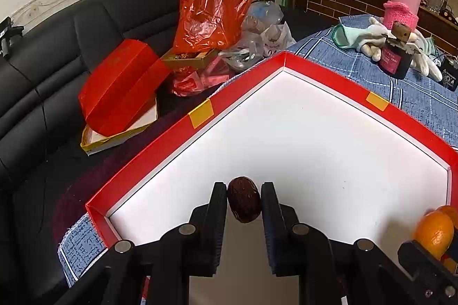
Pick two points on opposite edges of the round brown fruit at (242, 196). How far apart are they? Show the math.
True size: about 2.8 cm
Opposite edges: (236, 177), (252, 221)
Size in the image = sqrt((252 - 236)^2 + (221 - 177)^2) = 47 px
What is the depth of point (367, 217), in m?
0.14
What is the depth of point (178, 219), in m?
0.14
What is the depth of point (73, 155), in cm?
59.7
